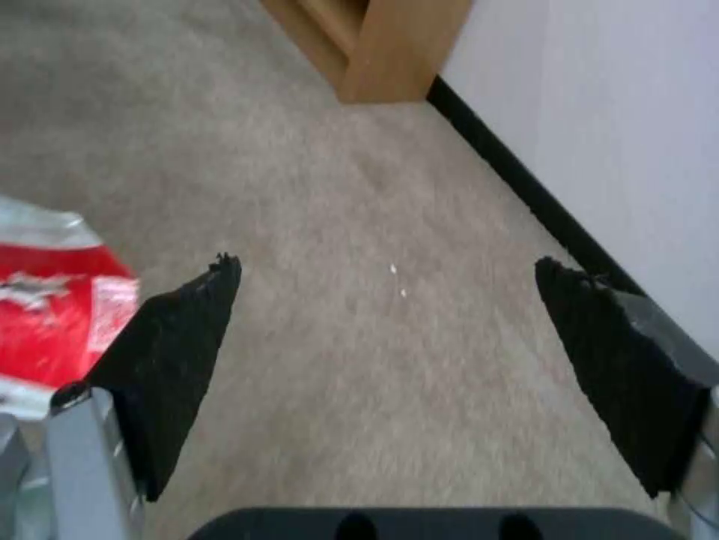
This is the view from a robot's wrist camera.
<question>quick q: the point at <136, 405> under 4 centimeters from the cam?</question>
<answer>nope</answer>
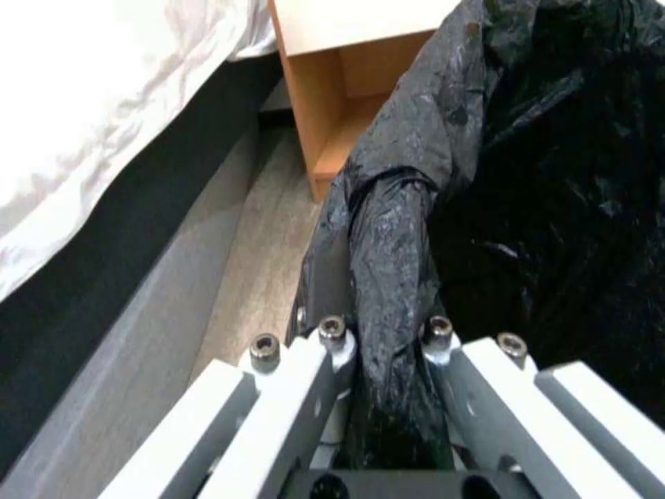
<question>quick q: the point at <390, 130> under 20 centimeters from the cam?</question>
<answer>yep</answer>
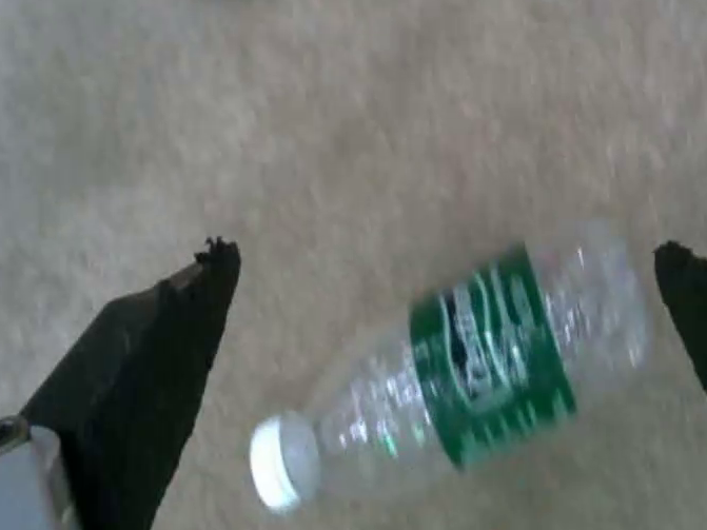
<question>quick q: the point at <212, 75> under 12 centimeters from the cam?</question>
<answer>nope</answer>
